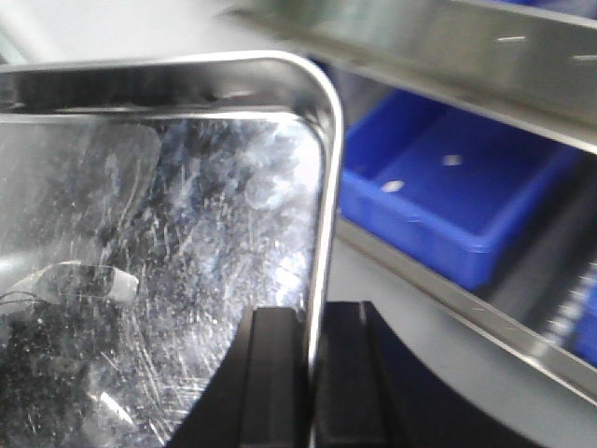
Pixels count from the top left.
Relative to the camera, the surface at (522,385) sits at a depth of thirty-seven inches.
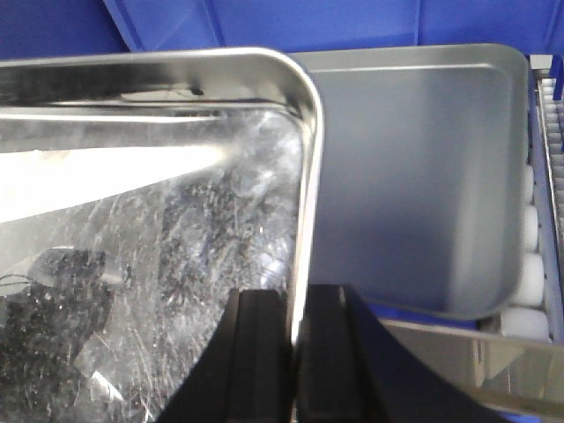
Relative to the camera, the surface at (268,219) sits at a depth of six inches.
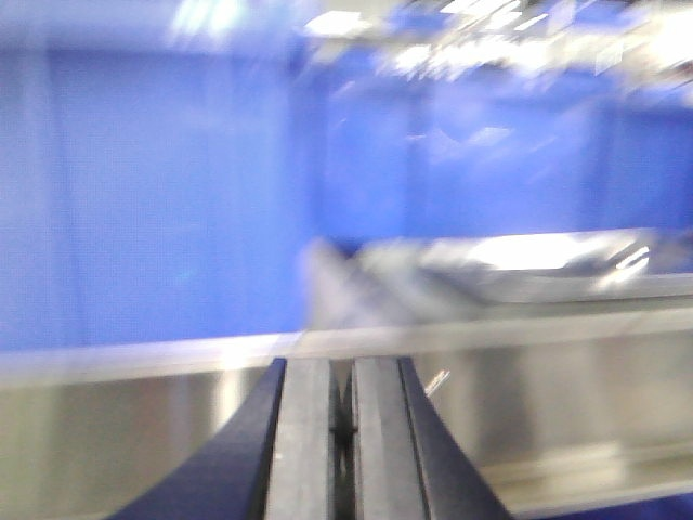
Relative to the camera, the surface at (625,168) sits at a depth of twenty-four inches.
